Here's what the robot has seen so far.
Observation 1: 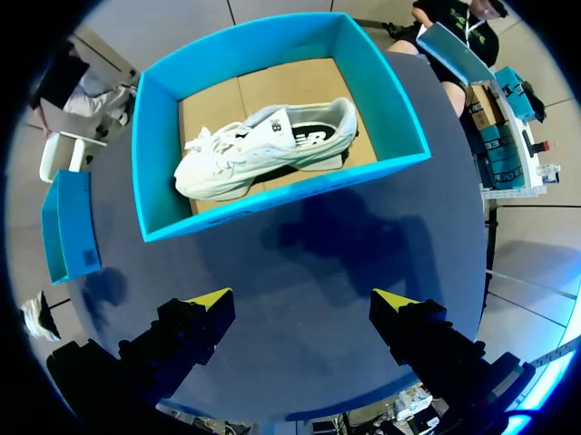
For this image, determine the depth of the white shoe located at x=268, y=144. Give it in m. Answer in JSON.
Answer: {"answer_m": 0.193}
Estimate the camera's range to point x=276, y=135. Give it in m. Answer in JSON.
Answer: {"answer_m": 0.200}
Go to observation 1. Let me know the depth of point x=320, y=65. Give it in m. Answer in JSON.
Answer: {"answer_m": 0.302}
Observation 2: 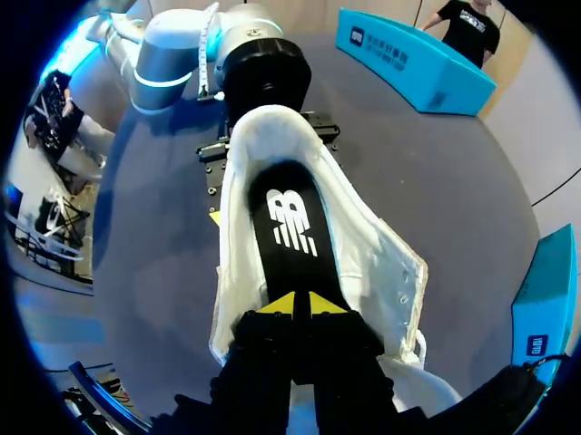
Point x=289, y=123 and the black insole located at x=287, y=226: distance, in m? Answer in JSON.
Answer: {"answer_m": 0.063}
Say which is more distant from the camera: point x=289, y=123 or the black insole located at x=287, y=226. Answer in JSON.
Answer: {"answer": "black insole located at x=287, y=226"}
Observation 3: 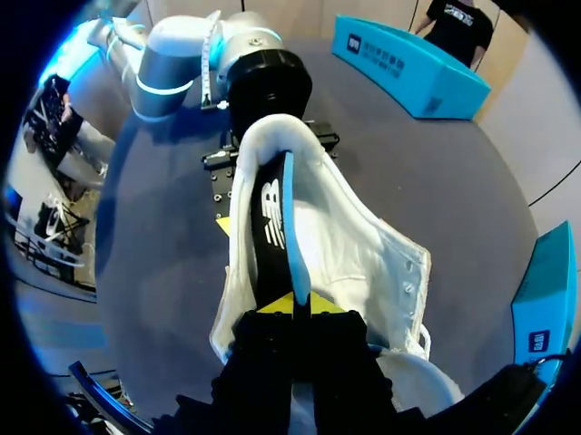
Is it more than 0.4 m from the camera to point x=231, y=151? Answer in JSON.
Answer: {"answer": false}
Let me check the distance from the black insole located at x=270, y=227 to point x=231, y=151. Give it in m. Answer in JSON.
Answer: {"answer_m": 0.093}
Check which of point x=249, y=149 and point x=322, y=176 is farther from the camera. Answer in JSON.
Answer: {"answer": "point x=322, y=176"}
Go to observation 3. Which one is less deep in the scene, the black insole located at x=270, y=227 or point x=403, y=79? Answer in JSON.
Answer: {"answer": "black insole located at x=270, y=227"}
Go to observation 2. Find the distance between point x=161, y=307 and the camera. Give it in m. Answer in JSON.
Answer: {"answer_m": 0.153}
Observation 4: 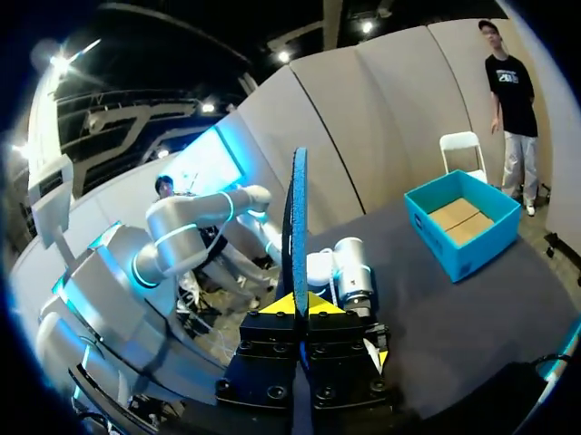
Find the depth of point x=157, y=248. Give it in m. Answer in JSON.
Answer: {"answer_m": 0.370}
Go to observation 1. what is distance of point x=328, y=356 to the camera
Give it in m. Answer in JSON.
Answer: {"answer_m": 0.341}
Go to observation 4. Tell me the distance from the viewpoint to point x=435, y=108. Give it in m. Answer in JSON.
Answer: {"answer_m": 1.164}
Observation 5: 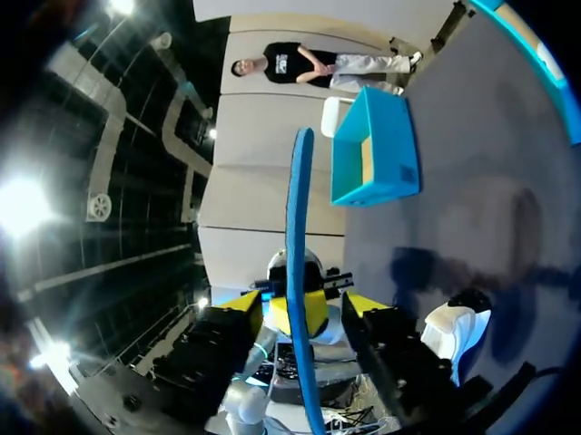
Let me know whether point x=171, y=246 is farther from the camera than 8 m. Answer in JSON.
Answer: {"answer": false}
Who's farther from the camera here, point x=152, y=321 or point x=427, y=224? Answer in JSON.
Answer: {"answer": "point x=152, y=321"}
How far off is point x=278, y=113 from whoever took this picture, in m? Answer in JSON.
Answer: {"answer_m": 1.713}
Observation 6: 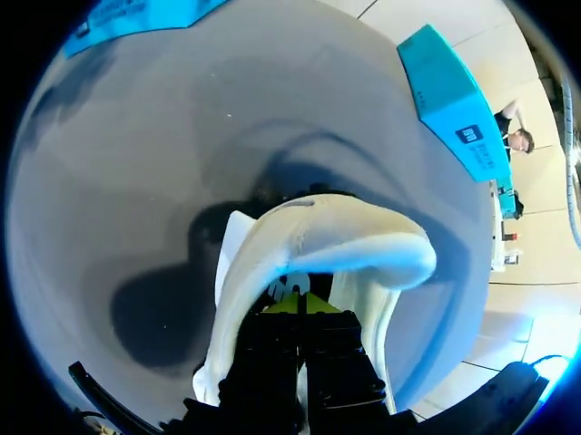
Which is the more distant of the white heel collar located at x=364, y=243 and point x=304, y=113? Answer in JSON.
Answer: {"answer": "point x=304, y=113"}
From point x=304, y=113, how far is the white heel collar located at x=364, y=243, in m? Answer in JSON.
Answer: {"answer_m": 0.171}
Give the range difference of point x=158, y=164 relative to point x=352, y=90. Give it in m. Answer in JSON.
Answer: {"answer_m": -0.086}
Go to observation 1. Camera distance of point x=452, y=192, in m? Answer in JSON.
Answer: {"answer_m": 0.333}
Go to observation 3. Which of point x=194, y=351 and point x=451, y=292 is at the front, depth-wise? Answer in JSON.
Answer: {"answer": "point x=194, y=351"}
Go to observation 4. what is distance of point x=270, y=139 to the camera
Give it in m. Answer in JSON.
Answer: {"answer_m": 1.805}
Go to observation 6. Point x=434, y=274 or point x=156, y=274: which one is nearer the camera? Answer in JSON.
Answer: {"answer": "point x=156, y=274"}
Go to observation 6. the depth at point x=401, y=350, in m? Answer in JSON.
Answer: {"answer_m": 0.214}
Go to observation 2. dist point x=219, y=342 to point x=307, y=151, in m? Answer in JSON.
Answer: {"answer_m": 0.113}
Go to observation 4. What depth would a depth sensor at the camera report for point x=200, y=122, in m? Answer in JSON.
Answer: {"answer_m": 2.919}
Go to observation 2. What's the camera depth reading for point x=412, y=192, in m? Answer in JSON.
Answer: {"answer_m": 0.209}
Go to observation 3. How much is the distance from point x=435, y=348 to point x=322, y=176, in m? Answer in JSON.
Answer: {"answer_m": 0.233}
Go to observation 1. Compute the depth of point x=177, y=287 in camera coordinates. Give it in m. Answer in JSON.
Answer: {"answer_m": 0.320}
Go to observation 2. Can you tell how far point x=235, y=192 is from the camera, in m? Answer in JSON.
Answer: {"answer_m": 0.102}
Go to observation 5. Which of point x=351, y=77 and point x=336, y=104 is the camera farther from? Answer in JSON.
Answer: {"answer": "point x=336, y=104"}
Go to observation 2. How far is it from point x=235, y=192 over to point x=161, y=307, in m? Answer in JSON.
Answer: {"answer_m": 0.170}
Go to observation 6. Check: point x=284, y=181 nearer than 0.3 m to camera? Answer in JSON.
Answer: {"answer": true}
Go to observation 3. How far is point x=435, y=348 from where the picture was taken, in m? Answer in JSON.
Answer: {"answer_m": 0.147}
